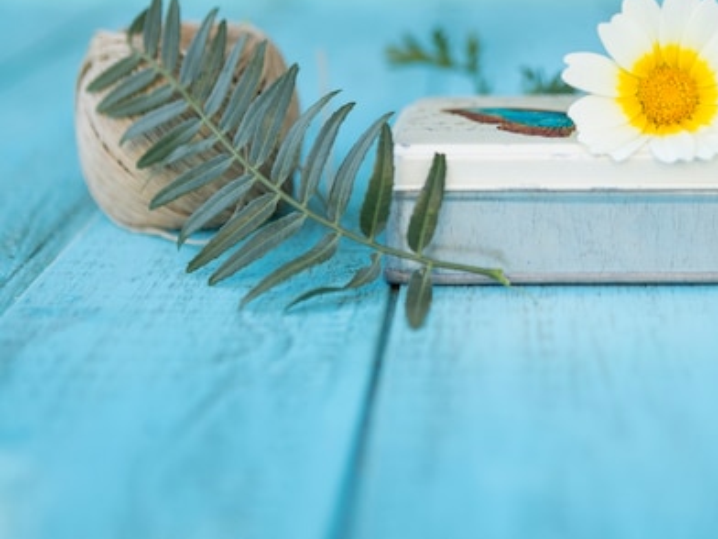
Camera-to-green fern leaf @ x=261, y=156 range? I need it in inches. 20.6 inches
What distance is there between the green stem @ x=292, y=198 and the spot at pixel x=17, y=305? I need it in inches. 3.0 inches
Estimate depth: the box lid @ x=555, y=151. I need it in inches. 19.8 inches
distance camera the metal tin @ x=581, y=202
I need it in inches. 19.9 inches
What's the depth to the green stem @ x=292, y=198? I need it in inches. 21.6 inches
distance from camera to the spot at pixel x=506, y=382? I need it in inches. 18.3 inches
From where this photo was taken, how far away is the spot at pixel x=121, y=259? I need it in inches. 21.3 inches
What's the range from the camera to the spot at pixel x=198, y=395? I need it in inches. 18.1 inches
